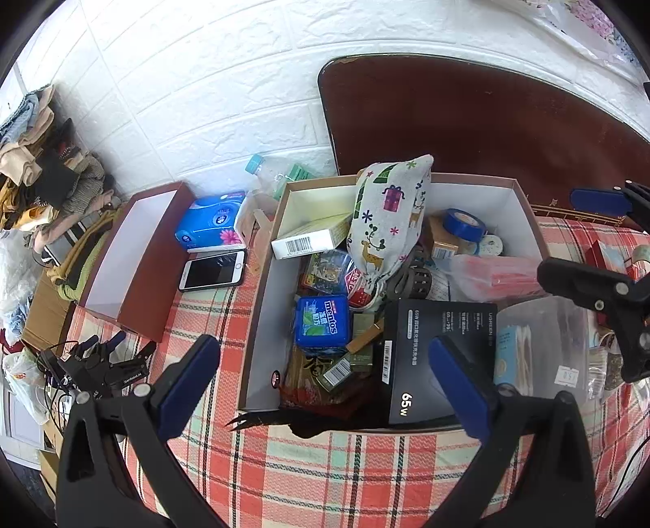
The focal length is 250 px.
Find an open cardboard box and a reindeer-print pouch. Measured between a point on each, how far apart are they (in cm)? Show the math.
Open cardboard box: at (264, 309), depth ≈ 23.6 cm
Reindeer-print pouch: at (386, 219), depth ≈ 22.1 cm
Gap in the image plane ≈ 14.3 cm
Depth gap = 23.6 - 22.1 = 1.5 cm
Distance = √(gap in the image plane² + depth gap²) = √(14.3² + 1.5²) = 14.4 cm
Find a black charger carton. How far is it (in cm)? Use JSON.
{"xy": [412, 359], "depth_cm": 17.0}
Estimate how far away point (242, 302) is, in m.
0.359
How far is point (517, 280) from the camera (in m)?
0.174
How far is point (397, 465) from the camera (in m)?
0.206
